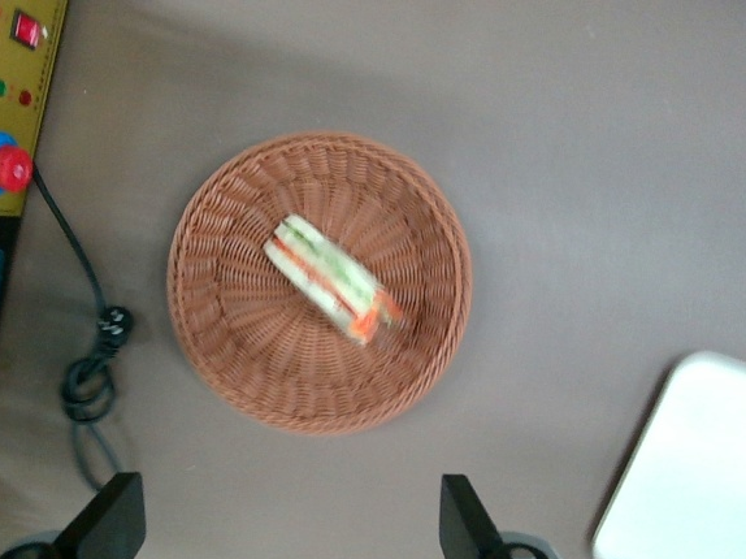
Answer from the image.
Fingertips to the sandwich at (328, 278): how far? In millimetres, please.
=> 286
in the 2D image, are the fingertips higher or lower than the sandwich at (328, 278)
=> Lower
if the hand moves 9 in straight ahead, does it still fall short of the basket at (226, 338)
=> Yep
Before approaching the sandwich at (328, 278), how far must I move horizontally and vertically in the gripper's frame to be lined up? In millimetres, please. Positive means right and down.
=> [9, -41]
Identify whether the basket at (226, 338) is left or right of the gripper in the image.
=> left
